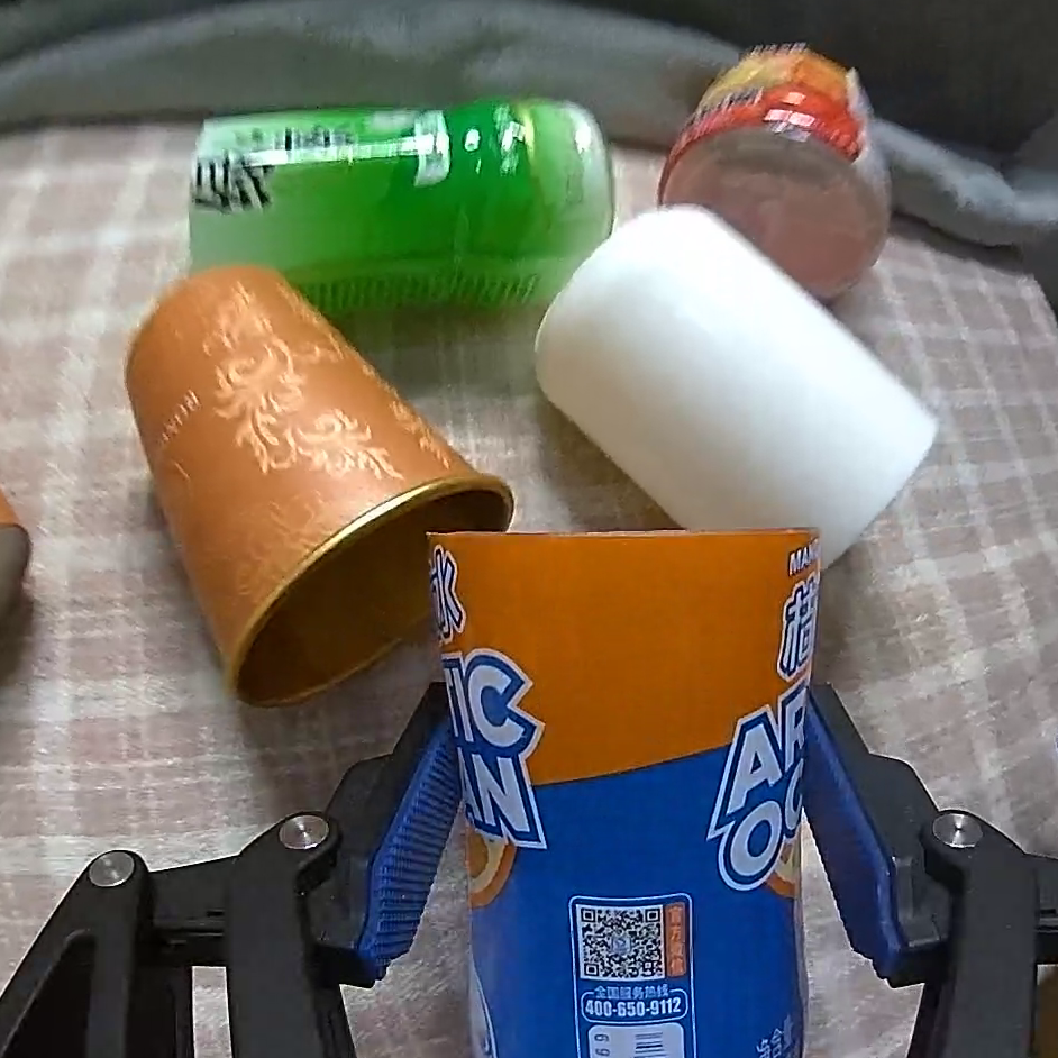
- the white cup at pixel (678, 347) longest dimension (inches): 3.7
- the white cup at pixel (678, 347) aperture needed (inches): 2.6
- the copper patterned cup at pixel (304, 484) distance from viewpoint (inches): 4.3
